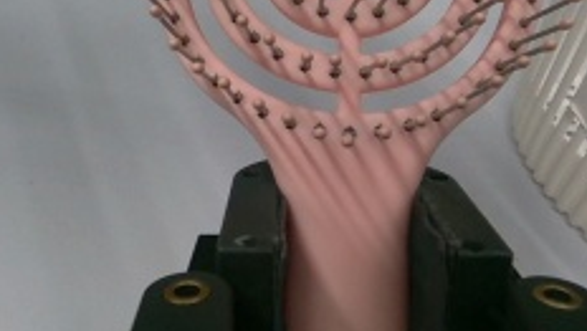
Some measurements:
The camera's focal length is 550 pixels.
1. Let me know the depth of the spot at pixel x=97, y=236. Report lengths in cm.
Around 20.4 centimetres.
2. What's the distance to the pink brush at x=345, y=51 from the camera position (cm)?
Around 8.2 centimetres.
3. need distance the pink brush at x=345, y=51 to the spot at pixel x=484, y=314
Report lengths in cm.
Around 4.2 centimetres.
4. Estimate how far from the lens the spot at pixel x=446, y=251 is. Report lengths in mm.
Around 73 millimetres.
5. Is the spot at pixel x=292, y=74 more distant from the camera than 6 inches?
No.
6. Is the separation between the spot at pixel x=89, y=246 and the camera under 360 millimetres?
Yes.
